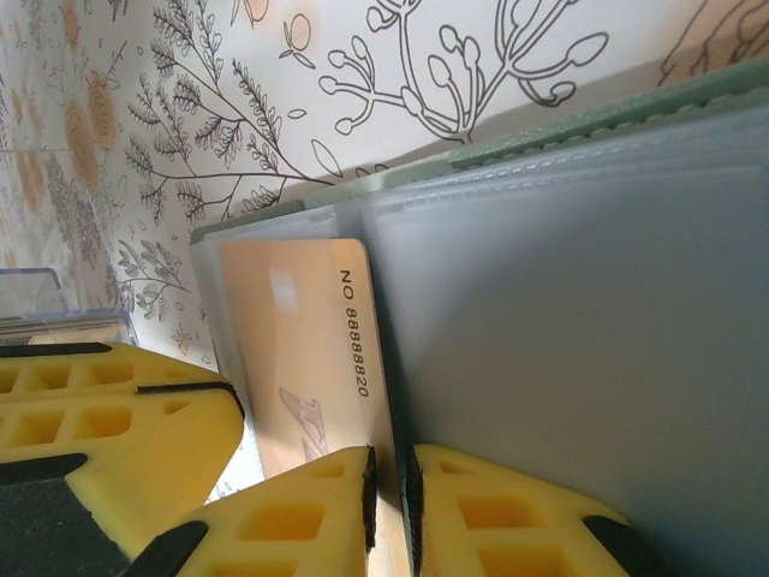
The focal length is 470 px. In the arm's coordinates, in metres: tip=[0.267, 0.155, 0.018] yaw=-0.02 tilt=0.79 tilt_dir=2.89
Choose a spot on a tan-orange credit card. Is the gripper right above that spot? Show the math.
Tan-orange credit card: at (300, 299)
Spot straight below the gripper: (395, 465)
Gap right in the picture ≈ -0.031 m
Gap up in the picture ≈ 0.028 m
Picture right, in the arm's axes = (cos(yaw), sin(yaw)) = (cos(-0.02), sin(-0.02)) = (1.000, -0.020)
Picture up, in the arm's axes = (-sin(yaw), cos(yaw)) = (0.020, 1.000)
Move = gap right * picture right + gap up * picture up = -0.031 * (1.000, -0.020) + 0.028 * (0.020, 1.000) = (-0.030, 0.029) m
New position = tip + move = (0.267, 0.155) + (-0.030, 0.029) = (0.237, 0.184) m
Distance to move = sqrt((-0.030)^2 + 0.029^2) = 0.042 m
Lined up (within 0.02 m)? 0.042 >= 0.02, so no
